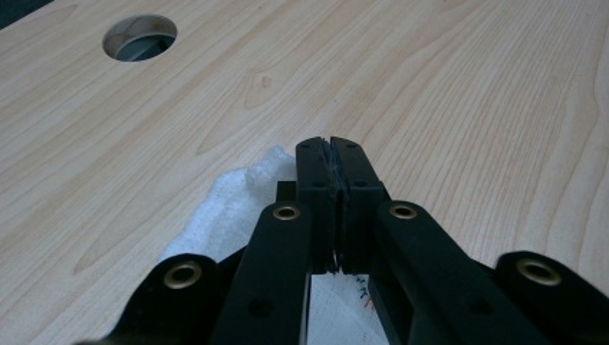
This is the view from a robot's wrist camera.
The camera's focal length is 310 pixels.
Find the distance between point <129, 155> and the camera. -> about 16.5 centimetres
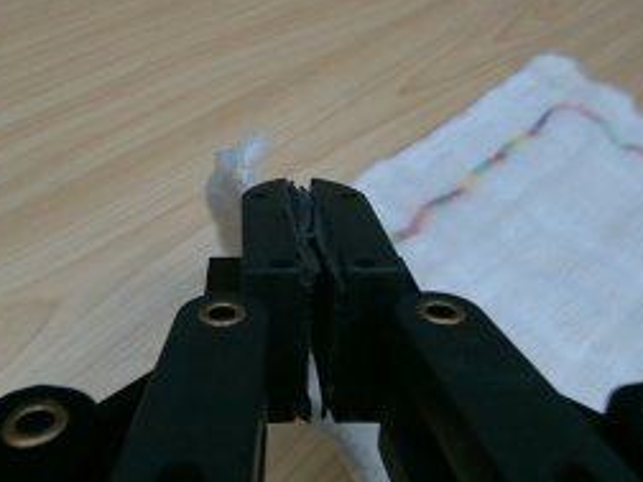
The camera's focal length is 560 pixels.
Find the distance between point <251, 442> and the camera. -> about 5.7 centimetres
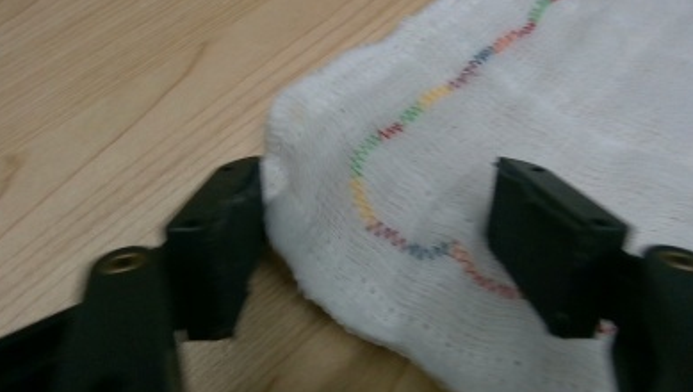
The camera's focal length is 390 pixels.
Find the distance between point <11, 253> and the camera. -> about 10.3 centimetres
